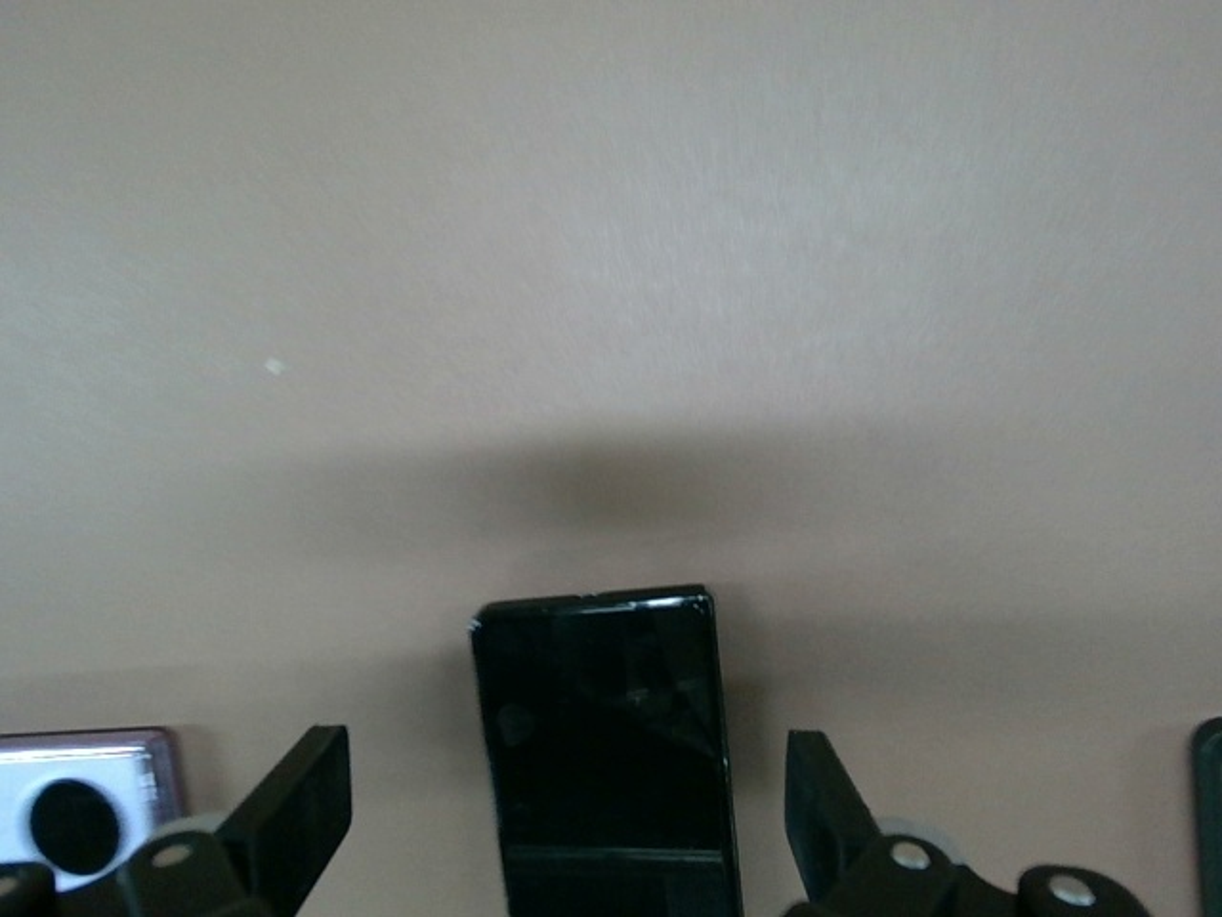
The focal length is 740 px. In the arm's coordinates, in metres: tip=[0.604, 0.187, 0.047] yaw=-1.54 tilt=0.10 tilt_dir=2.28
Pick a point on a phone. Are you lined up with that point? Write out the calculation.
Phone: at (600, 686)
Spot straight below the gripper: (591, 668)
Gap right in the image ≈ 0.002 m
Gap up in the image ≈ -0.005 m
Image right, in the arm's axes = (cos(yaw), sin(yaw)) = (cos(-1.54), sin(-1.54)) = (0.031, -1.000)
Image up, in the arm's axes = (-sin(yaw), cos(yaw)) = (1.000, 0.031)
Move = gap right × image right + gap up × image up = 0.002 × (0.031, -1.000) + (-0.005) × (1.000, 0.031) = (-0.005, -0.002) m
Target = tip + move = (0.604, 0.187) + (-0.005, -0.002) = (0.599, 0.185) m
Distance to move = √((-0.005)² + (-0.002)²) = 0.005 m
Lined up (within 0.02 m)? 0.005 < 0.02, so yes
